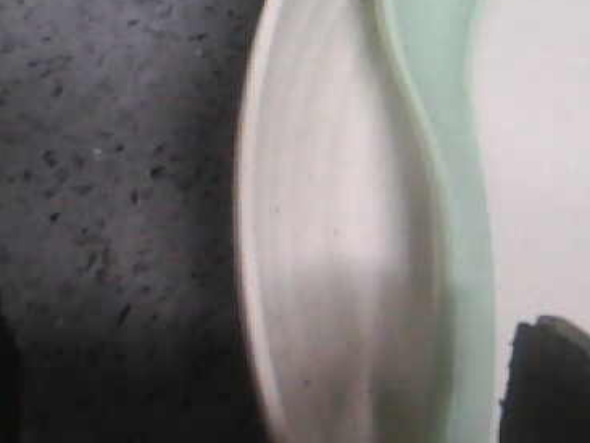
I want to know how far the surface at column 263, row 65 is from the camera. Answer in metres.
Its depth is about 0.129 m.
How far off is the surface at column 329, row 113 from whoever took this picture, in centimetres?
The surface at column 329, row 113 sits about 16.2 cm away.
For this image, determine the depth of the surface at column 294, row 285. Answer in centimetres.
That's 15.4 cm.
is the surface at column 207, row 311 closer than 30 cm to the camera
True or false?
True.
